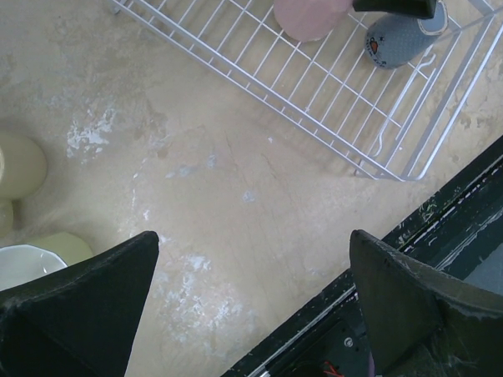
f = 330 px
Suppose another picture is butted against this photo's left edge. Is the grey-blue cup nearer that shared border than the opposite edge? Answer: No
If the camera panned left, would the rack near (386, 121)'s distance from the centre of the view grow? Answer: Yes
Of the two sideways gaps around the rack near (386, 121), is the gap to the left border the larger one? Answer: Yes
